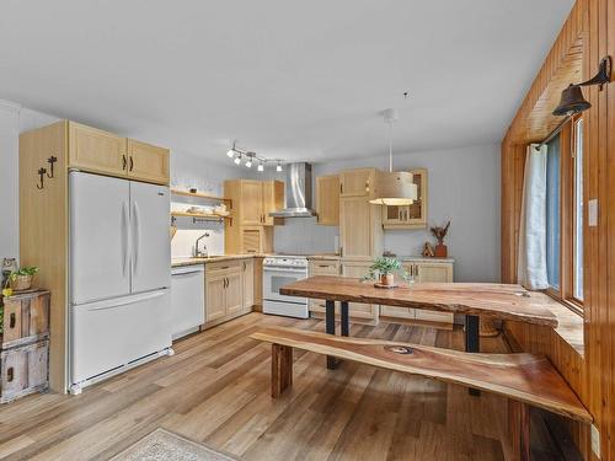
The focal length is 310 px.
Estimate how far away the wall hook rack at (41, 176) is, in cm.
268.9
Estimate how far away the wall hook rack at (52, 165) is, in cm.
261.6
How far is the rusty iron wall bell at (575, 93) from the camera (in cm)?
135.7
